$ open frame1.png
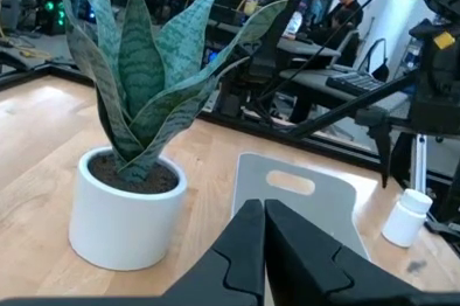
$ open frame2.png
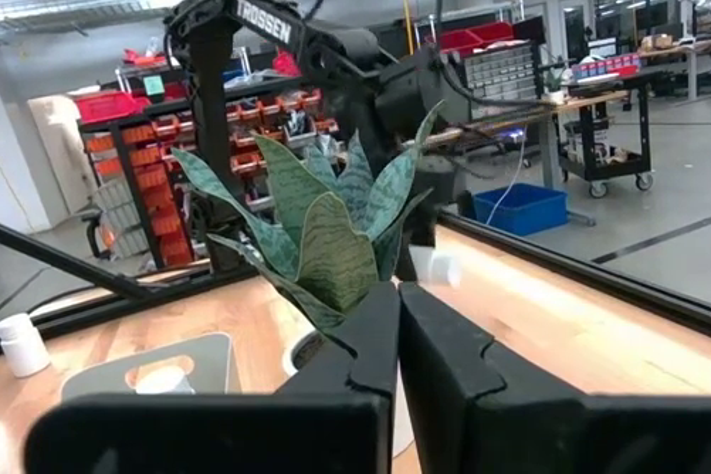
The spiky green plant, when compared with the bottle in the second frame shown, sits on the right.
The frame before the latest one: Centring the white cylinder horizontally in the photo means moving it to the left.
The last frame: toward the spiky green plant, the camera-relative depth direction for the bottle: closer
